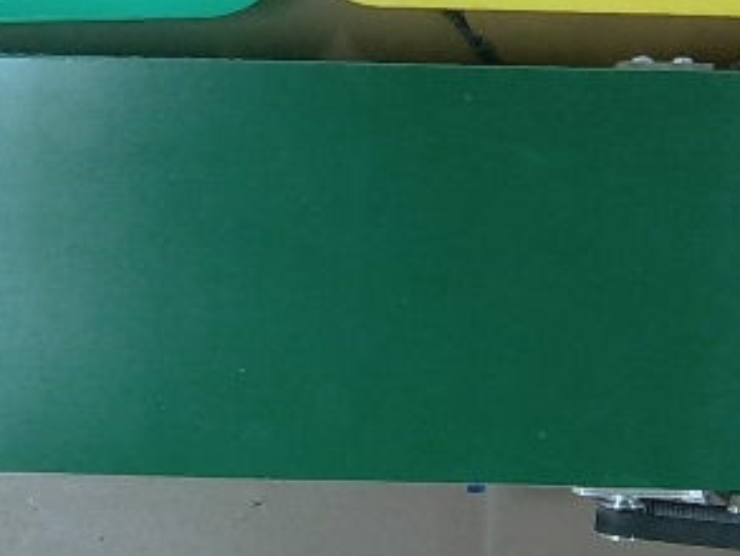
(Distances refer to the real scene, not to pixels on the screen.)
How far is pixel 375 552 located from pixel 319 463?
0.092m

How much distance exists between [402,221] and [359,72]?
0.054 m

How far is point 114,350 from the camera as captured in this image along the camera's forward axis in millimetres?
419

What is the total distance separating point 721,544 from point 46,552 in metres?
0.277

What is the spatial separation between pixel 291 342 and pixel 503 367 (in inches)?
2.99

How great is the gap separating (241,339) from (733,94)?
7.61 inches

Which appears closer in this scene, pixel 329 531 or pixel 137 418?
pixel 137 418

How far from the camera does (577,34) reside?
475mm

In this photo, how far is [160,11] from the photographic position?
17.79 inches

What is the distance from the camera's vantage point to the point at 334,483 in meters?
0.492

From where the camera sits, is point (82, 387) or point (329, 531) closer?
point (82, 387)

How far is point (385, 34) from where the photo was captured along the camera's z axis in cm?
47.7

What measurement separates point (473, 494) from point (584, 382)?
10.0 cm

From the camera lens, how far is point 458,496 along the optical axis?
19.30 inches

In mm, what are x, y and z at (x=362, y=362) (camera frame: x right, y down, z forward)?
(-3, 30, 416)

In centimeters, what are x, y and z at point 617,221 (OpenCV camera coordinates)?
(8.7, -2.0, 40.9)

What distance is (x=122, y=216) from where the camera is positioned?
41.5 centimetres

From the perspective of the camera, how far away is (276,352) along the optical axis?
0.417m

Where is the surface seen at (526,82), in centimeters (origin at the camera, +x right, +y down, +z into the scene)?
(5.5, -6.8, 40.6)

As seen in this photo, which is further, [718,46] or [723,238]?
[718,46]

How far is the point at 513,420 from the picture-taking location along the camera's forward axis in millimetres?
415
